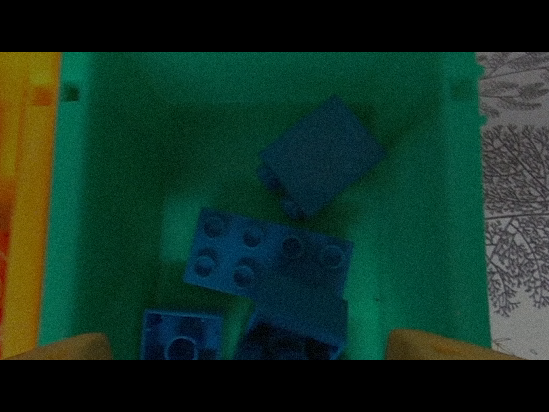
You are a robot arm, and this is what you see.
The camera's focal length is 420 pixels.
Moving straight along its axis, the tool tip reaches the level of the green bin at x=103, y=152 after 55 mm.
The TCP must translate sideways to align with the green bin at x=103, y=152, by 45 mm left.
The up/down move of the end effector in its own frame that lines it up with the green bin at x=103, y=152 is 28 mm up.
